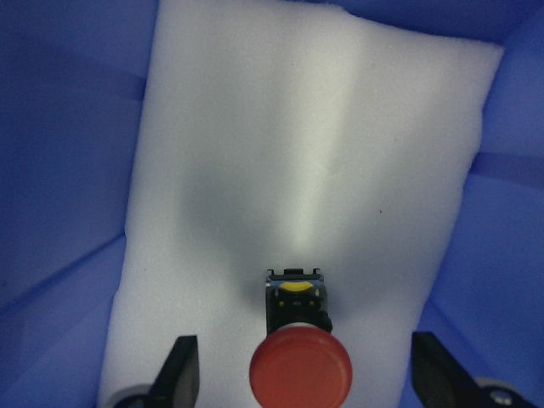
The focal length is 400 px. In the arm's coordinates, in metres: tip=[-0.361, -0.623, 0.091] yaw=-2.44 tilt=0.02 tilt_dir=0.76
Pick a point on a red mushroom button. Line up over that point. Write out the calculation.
Red mushroom button: pixel (299, 370)
Going straight down, the gripper lands at: (302, 346)
Gap right in the picture ≈ -0.002 m
Gap up in the picture ≈ -0.002 m
Picture right, in the arm's axes = (cos(yaw), sin(yaw)) = (cos(-2.44), sin(-2.44)) = (-0.764, -0.645)
Picture up, in the arm's axes = (-sin(yaw), cos(yaw)) = (0.645, -0.764)
Move = gap right × picture right + gap up × picture up = -0.002 × (-0.764, -0.645) + (-0.002) × (0.645, -0.764) = (0.000, 0.003) m
New position = tip + move = (-0.361, -0.623) + (0.000, 0.003) = (-0.361, -0.620) m
Distance to move = √(0.000² + 0.003²) = 0.003 m
Already lined up (within 0.02 m)? 0.003 < 0.02, so yes
